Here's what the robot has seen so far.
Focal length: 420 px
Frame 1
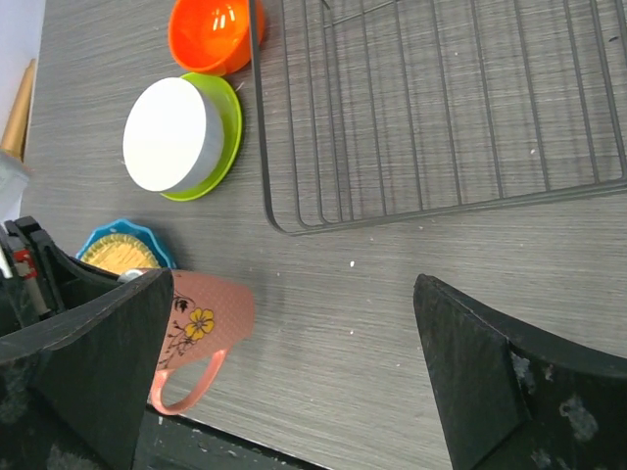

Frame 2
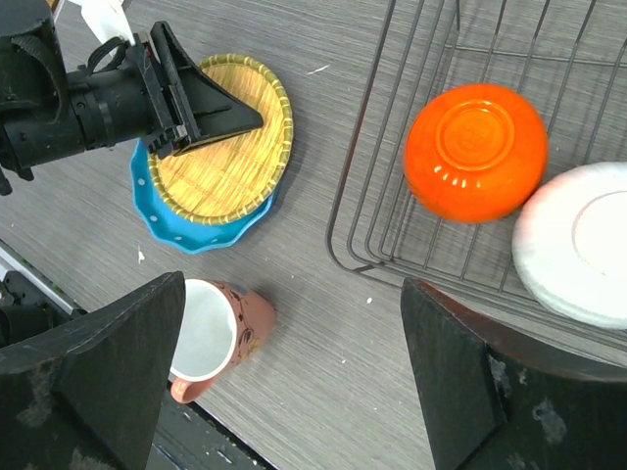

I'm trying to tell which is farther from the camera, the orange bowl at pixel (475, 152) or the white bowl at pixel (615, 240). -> orange bowl
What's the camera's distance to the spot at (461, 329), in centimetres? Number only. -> 9.6
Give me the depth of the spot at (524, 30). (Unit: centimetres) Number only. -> 37.4
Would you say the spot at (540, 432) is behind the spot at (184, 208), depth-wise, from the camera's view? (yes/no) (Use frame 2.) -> No
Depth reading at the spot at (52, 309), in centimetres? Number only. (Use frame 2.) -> 52.6
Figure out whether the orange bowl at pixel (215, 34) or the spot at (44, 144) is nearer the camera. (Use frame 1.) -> orange bowl at pixel (215, 34)
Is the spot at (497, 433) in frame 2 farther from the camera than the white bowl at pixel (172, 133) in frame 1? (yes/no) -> No
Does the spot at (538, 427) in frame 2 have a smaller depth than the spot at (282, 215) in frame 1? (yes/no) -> Yes
